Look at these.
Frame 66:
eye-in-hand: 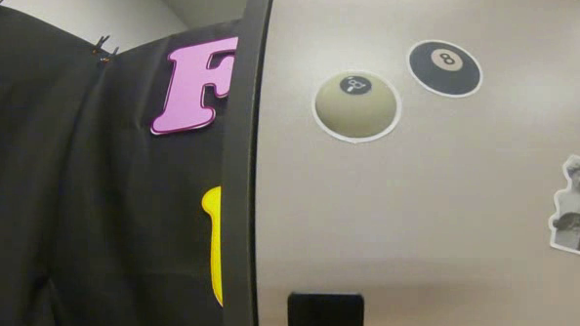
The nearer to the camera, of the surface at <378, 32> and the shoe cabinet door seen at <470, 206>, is the shoe cabinet door seen at <470, 206>.
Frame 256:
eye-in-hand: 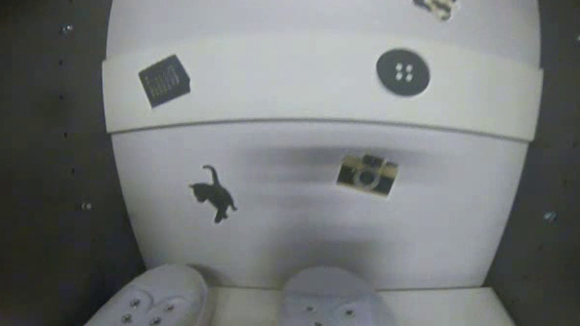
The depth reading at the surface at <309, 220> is 0.246 m.
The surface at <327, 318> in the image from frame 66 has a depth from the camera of 0.103 m.
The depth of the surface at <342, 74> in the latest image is 0.213 m.
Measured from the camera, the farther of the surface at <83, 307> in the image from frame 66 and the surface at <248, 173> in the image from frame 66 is the surface at <83, 307> in the image from frame 66.
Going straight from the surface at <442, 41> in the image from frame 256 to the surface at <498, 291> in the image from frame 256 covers 0.247 m.
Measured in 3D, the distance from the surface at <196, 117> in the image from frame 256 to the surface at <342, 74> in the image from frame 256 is 0.108 m.
